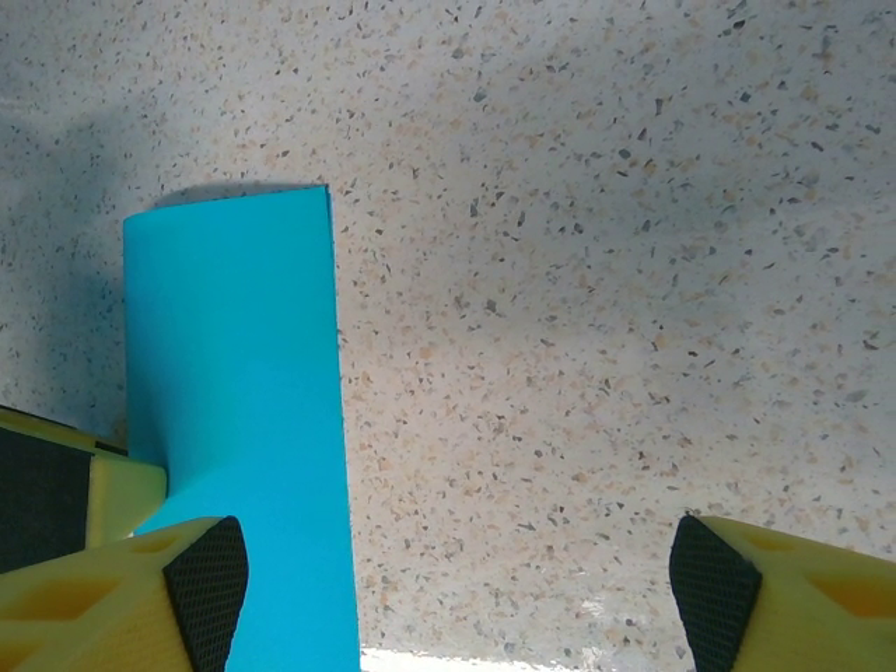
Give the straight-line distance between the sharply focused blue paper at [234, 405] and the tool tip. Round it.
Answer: About 14 cm.
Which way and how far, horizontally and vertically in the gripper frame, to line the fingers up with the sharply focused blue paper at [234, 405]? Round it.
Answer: Left 8 cm, down 4 cm.
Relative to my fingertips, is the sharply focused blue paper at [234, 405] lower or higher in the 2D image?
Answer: Higher.
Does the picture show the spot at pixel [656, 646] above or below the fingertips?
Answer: Below.
